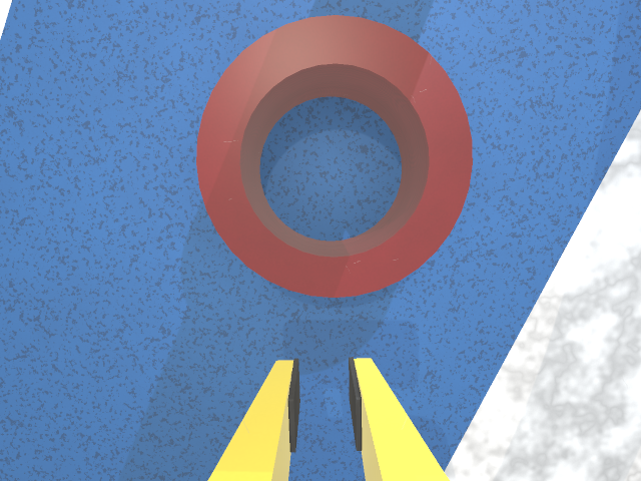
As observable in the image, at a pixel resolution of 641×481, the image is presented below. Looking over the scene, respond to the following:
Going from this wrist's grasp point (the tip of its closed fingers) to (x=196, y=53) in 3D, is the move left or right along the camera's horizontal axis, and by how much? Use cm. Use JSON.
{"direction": "left", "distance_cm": 6.5}

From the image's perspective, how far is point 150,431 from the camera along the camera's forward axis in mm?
211

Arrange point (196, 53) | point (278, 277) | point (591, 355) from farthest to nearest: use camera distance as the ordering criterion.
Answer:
point (591, 355) > point (196, 53) > point (278, 277)

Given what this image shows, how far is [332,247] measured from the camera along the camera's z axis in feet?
0.573

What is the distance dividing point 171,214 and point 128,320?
0.066 meters

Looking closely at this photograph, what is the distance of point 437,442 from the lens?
212 millimetres

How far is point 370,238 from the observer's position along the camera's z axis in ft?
0.556

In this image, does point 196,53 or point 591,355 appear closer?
point 196,53

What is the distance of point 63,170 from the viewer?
0.623ft

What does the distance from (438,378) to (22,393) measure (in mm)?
242

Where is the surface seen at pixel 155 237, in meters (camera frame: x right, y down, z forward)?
(-0.090, -0.001, 0.195)

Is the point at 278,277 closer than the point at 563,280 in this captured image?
Yes

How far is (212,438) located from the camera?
211 mm

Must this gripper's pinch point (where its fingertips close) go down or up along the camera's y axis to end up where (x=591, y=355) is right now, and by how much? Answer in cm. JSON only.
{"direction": "down", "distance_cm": 2.2}

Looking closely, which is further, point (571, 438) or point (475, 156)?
point (571, 438)

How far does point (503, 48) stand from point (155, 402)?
0.893 ft

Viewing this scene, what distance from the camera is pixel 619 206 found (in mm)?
194

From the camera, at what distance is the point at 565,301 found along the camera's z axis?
7.92 inches

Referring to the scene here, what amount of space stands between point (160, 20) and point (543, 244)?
23.4 cm

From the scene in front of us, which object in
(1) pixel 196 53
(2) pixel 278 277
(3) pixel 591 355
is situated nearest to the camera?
(2) pixel 278 277

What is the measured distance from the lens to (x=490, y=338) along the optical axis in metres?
0.203

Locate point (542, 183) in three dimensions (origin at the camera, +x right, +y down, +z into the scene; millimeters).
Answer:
(120, -30, 192)

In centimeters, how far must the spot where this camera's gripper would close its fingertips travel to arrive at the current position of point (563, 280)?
16.2

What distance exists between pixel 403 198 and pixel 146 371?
6.82 inches

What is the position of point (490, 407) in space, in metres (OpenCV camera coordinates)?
(0.100, 0.098, 0.210)

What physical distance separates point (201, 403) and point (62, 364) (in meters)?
0.083

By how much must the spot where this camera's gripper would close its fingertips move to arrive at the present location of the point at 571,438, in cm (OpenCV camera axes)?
(14.9, 7.4, 10.0)
